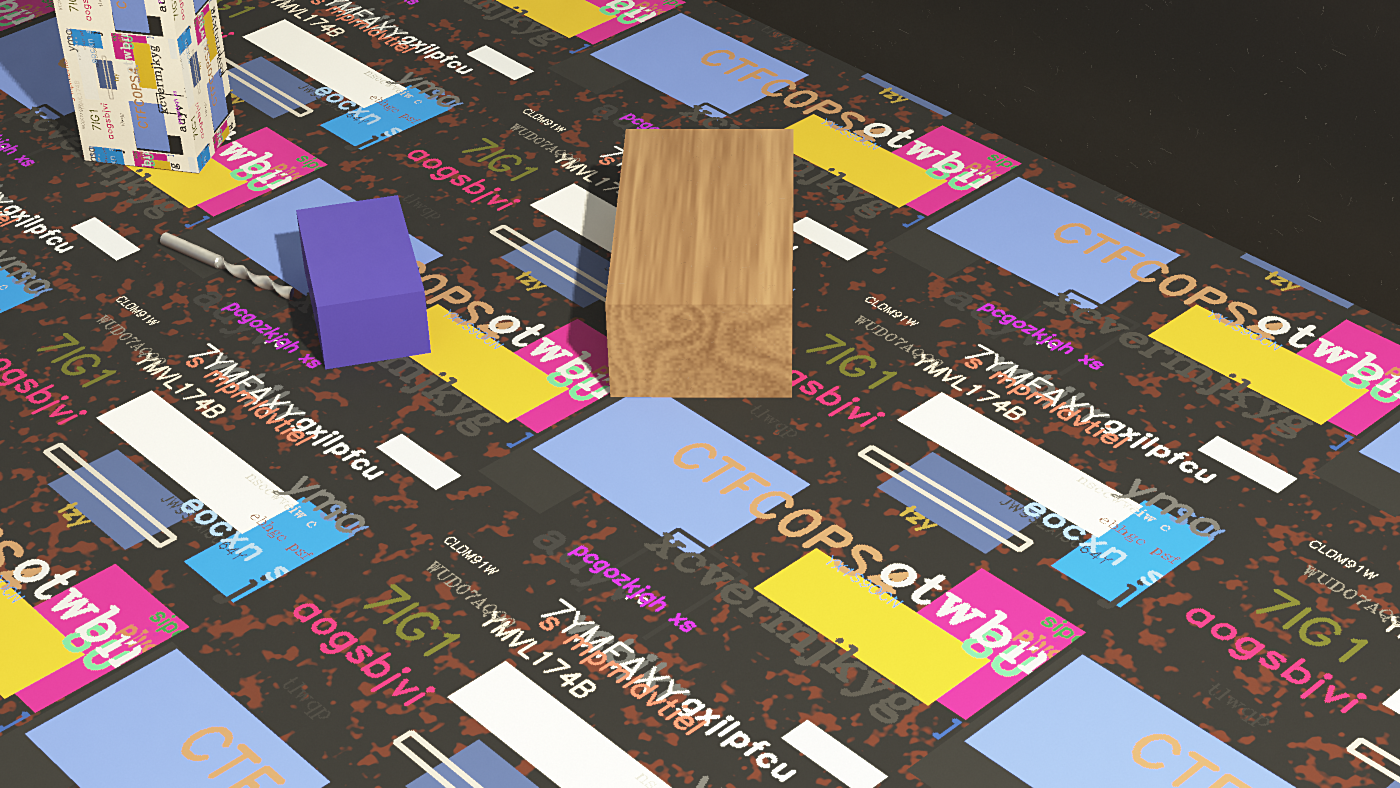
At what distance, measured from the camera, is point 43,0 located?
1.06m

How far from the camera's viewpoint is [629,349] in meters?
0.81

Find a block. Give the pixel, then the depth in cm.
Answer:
(702, 265), 81.3 cm

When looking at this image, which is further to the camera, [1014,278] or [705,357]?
[1014,278]

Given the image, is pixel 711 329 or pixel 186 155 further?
pixel 186 155

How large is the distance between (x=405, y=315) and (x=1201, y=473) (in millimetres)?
267

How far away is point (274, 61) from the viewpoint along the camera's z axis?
1.01 m

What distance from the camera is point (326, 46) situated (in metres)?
1.02

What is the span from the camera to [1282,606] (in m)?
0.73

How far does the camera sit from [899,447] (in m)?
0.79

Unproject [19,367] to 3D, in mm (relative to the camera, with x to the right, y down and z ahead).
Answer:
(-231, -9, 839)

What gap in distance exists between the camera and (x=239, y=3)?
105.1cm

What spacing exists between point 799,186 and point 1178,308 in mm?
153

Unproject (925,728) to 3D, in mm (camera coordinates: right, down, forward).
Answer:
(63, 93, 689)

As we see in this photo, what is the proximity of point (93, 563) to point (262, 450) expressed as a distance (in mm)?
71

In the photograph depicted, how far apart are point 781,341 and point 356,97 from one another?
0.26 metres

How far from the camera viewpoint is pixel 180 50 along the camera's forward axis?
90.8cm

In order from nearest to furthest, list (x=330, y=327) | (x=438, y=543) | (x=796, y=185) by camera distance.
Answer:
1. (x=438, y=543)
2. (x=330, y=327)
3. (x=796, y=185)
